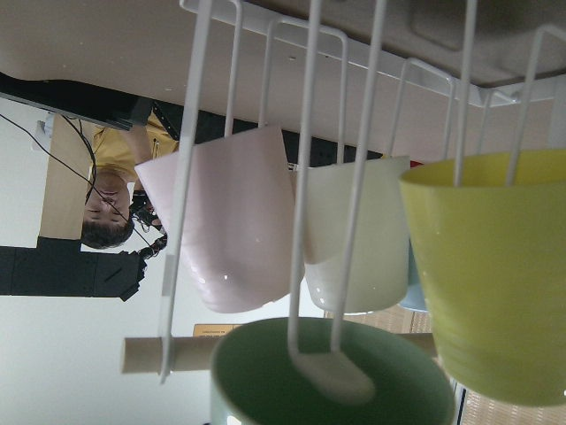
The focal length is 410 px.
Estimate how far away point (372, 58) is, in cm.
13.8
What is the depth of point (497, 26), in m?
0.21
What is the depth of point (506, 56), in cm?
24.3
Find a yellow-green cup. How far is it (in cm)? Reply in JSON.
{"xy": [491, 274], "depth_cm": 13.4}
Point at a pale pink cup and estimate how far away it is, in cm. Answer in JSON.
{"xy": [226, 230], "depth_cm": 18.3}
